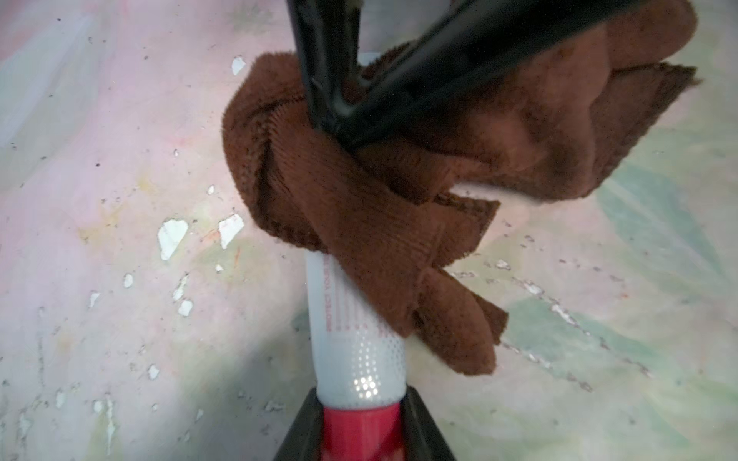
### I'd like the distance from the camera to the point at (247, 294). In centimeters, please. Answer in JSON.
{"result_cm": 11.7}

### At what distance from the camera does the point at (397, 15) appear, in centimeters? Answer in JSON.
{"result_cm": 13.2}

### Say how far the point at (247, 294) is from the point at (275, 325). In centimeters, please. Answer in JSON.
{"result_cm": 1.9}

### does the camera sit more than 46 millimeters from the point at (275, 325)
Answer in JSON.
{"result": true}

